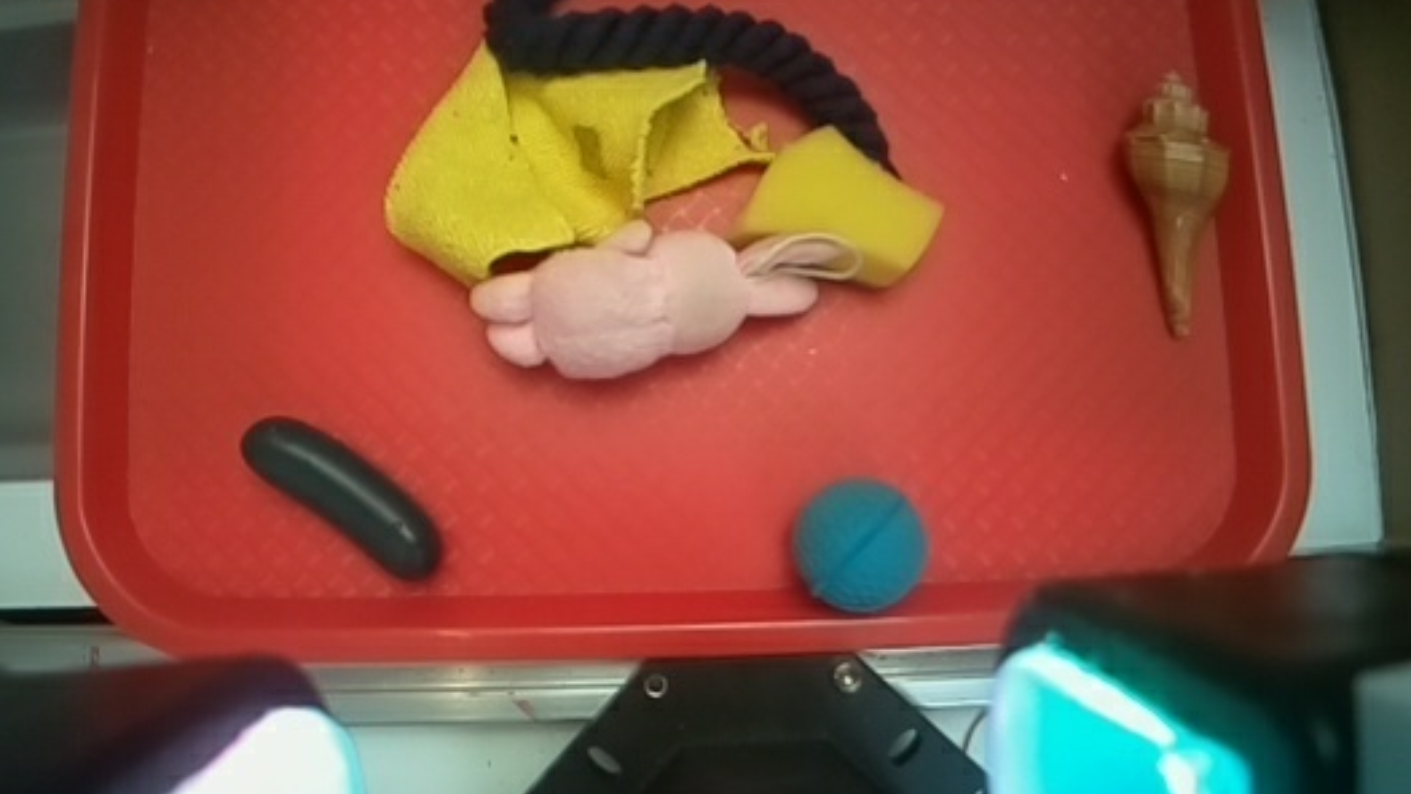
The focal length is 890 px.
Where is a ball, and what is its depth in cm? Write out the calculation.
Location: (859, 545)
Opposite edges: (812, 499), (906, 594)
Apparent size = √((906 − 812)² + (594 − 499)²) = 134 px
Real size ≈ 4.0 cm
Distance from the camera = focal length × real size ÷ apparent size = 890 × 4.0 ÷ 134 = 26.6 cm
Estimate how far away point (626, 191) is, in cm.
28.1
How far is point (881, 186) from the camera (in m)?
0.28
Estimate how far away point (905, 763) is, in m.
0.26
